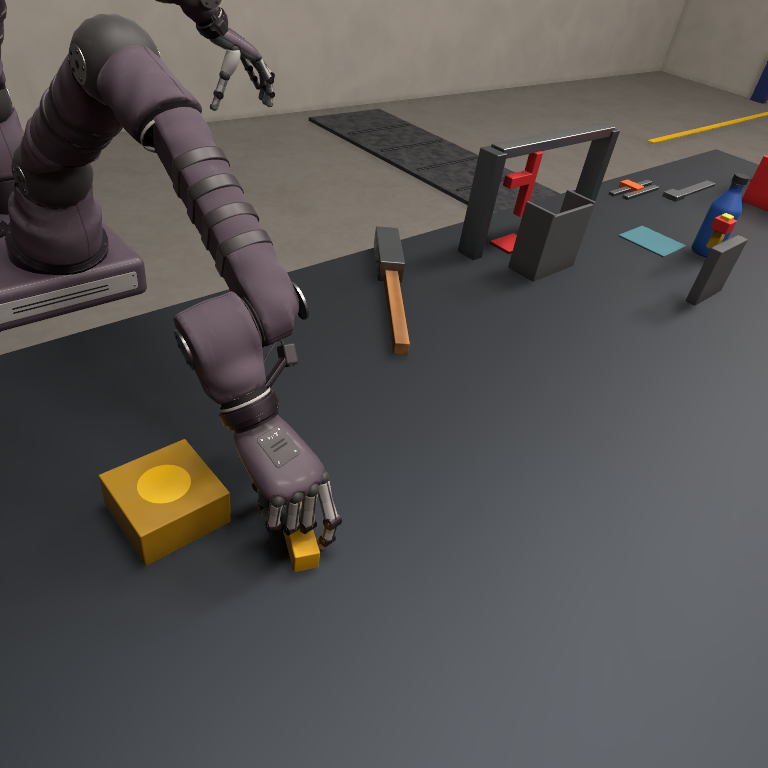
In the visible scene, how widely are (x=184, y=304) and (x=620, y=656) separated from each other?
2.872ft

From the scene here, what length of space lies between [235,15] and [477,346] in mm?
3954

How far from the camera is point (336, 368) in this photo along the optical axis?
104.3 centimetres

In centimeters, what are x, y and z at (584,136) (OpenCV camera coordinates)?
(45.9, -56.6, 144.6)

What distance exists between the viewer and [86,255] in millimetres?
1110

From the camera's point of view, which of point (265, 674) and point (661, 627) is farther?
point (661, 627)

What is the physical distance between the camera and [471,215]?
1.366m

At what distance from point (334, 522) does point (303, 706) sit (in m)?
0.188

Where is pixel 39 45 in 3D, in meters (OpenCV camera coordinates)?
(-1.909, -1.876, 3.502)

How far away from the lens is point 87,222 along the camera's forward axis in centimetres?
108.1

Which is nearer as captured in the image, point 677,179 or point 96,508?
point 96,508

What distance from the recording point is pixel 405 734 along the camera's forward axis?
61.1 cm

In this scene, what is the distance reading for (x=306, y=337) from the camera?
1.100 m

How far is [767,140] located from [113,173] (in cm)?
581.4

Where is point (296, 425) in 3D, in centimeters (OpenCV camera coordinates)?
(-12.8, 6.1, 92.6)

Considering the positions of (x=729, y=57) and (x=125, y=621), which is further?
(x=729, y=57)

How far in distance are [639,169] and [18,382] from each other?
4.891 metres

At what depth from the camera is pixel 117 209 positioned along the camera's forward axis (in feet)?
10.555

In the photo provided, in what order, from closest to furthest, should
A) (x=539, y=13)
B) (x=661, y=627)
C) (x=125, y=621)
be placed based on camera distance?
(x=125, y=621)
(x=661, y=627)
(x=539, y=13)

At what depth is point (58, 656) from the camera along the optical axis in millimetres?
627

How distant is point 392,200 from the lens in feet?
12.311

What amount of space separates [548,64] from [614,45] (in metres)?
1.184

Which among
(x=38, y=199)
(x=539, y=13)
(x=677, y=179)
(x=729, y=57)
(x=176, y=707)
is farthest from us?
(x=729, y=57)
